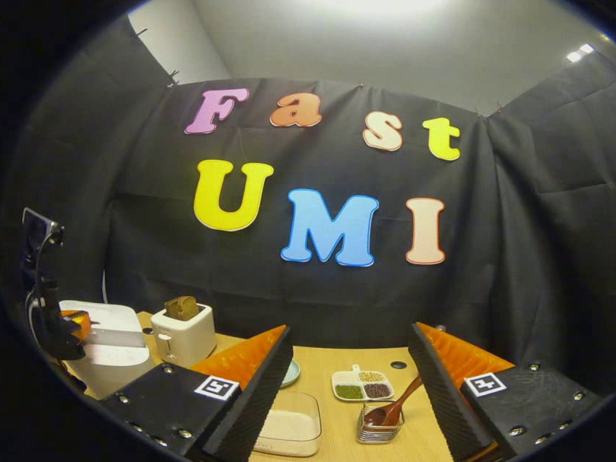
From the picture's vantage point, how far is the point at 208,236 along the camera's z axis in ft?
2.806

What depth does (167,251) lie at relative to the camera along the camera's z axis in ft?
2.747

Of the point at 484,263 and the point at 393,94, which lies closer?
the point at 484,263

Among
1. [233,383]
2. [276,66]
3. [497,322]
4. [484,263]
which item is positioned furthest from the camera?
[276,66]

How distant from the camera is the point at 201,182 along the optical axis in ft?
2.862

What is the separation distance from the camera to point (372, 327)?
0.814m

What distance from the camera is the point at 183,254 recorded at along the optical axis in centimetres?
84.1

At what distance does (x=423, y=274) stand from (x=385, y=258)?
7.28 inches

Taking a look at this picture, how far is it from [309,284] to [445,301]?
0.574m

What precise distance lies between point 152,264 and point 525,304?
1461 millimetres

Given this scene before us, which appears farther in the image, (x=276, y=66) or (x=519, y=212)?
(x=276, y=66)

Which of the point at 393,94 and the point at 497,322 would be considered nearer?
the point at 497,322

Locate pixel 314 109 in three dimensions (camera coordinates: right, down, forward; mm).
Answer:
(10, -644, 972)

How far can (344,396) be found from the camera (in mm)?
442

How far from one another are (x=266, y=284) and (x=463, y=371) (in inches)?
32.22

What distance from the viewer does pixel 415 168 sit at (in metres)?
0.921

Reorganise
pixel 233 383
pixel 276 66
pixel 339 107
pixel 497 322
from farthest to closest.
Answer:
pixel 276 66 > pixel 339 107 > pixel 497 322 > pixel 233 383

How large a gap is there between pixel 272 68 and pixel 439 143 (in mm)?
2326

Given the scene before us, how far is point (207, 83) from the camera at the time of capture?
963 millimetres

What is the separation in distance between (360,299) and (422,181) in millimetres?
623

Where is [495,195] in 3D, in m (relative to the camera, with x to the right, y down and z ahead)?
(0.848, -0.191, 0.814)

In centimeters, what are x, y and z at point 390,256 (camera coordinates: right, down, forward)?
(31.6, 11.3, 85.7)

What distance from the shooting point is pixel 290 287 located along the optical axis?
2.767 ft
